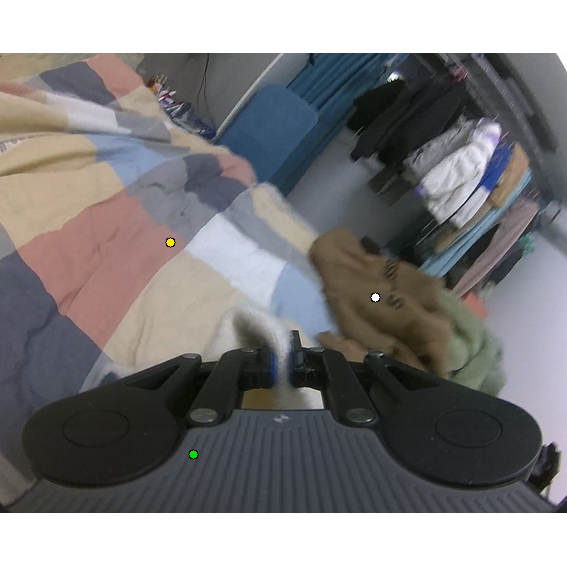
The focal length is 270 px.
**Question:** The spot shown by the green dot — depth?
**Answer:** It's 45 mm away.

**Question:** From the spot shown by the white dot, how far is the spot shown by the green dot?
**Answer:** Straight line: 613 mm.

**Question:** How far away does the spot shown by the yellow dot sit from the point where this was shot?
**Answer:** Somewhere near 423 mm.

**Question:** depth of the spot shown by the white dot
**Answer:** Depth: 609 mm.

